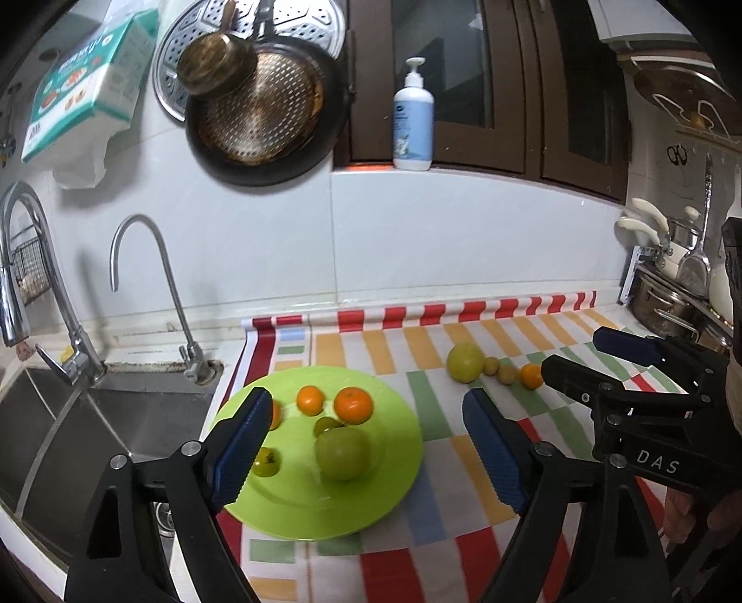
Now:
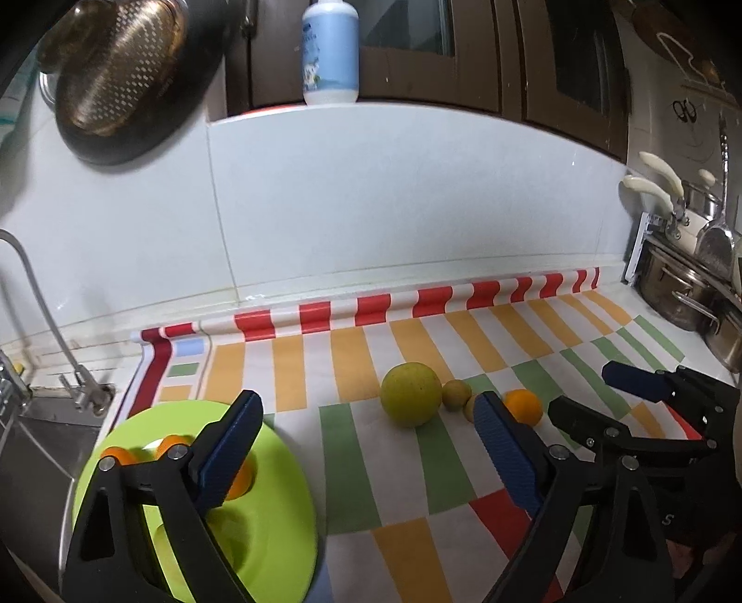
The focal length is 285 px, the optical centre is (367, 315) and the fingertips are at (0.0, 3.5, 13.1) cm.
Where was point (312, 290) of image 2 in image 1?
[392, 298]
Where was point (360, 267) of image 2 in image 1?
[426, 284]
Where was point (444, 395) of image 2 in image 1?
[484, 366]
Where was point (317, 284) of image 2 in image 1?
[396, 294]
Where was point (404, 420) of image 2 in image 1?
[460, 379]
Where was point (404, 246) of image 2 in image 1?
[456, 271]
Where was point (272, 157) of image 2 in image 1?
[375, 204]
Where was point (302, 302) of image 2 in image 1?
[386, 306]
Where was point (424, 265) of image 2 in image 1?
[468, 285]
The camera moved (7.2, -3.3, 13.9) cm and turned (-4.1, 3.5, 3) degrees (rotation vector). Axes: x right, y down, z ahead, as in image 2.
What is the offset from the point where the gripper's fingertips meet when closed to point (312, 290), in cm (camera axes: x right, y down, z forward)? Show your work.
Match in image 1: (392, 298)
Lens distortion: small
With the camera's turn undone = (392, 298) rotated by (4.1, -3.5, -3) degrees = (373, 277)
Disparity in x = 373 - 312 = 61 px
Pixels from centre = 373 - 367 = 6 px
Depth = (focal length × move right - pixels from centre × move ahead) / disparity = (285 × 7.2 - 6 × 13.9) / 61 = (2052 - 83.4) / 61 = 1968.6 / 61 = 32.3 cm
Right of the camera ≈ -6.4 cm
Down from the camera ≈ -2.9 cm
Offset = (right, down, depth) - fingertips = (-6.4, -2.9, 32.3) - (0.0, 3.5, 13.1) = (-6.4, -6.4, 19.2) cm
Between the fingers? no
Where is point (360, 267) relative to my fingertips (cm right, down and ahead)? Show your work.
Match in image 1: (426, 284)
Lens distortion: small
With the camera's turn undone = (426, 284) rotated by (4.1, -3.5, -3) degrees = (406, 261)
Disparity in x = 406 - 360 = 46 px
Pixels from centre = 406 - 367 = 39 px
Depth = (focal length × move right - pixels from centre × move ahead) / disparity = (285 × 7.2 - 39 × 13.9) / 46 = (2052 - 542.1) / 46 = 1509.9 / 46 = 32.8 cm
Right of the camera = (x - centre x) × depth / focal length = (360 - 367) × 32.8 / 285 = -0.8 cm
Down from the camera = (y - centre y) × depth / focal length = (267 - 315) × 32.8 / 285 = -5.5 cm
Offset = (right, down, depth) - fingertips = (-0.8, -5.5, 32.8) - (0.0, 3.5, 13.1) = (-0.8, -9.0, 19.7) cm
Between the fingers? no
